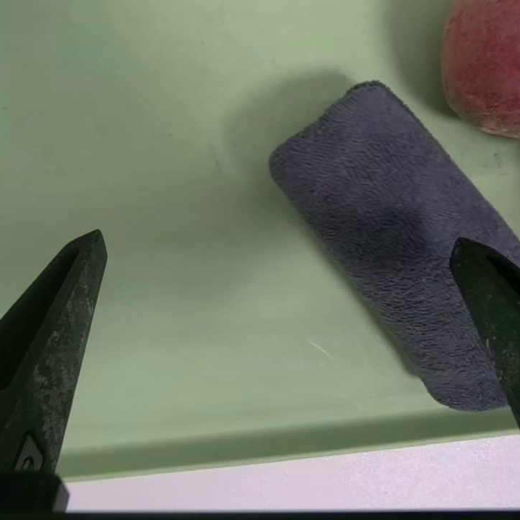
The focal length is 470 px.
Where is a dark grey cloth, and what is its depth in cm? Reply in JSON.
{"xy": [377, 188], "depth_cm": 14.1}
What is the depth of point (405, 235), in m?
0.144
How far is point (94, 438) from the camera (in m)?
0.203
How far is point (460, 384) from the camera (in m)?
0.166
